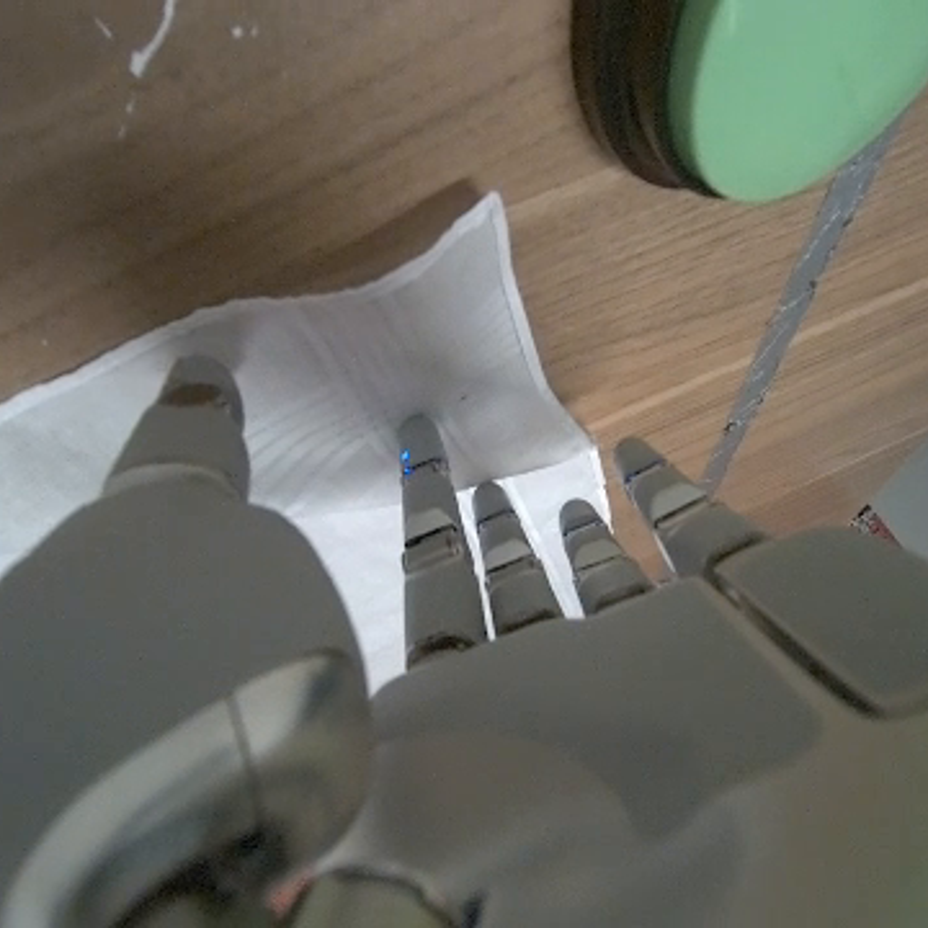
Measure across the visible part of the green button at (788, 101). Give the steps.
Real span ~ 7.5 cm
Endpoints: (578, 101), (911, 101)
Span in pixels = 911 - 578 = 333 px
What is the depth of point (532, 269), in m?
0.171
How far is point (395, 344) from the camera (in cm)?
16.6
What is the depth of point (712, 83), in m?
0.113
